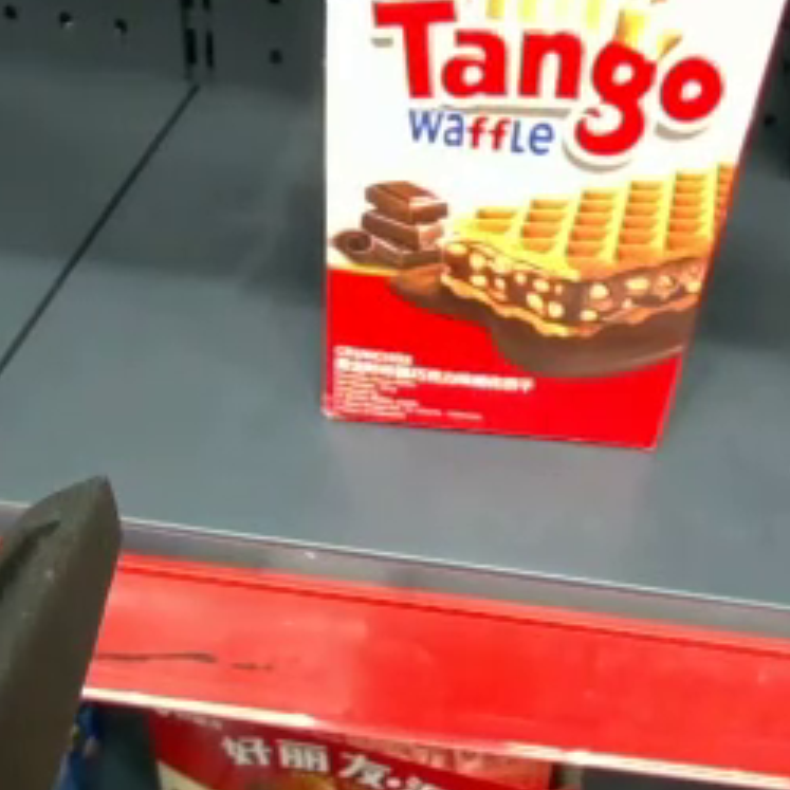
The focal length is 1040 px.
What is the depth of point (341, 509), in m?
0.270
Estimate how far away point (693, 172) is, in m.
0.239
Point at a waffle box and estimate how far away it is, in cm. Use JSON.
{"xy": [531, 198], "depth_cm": 24.6}
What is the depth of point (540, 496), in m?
0.280
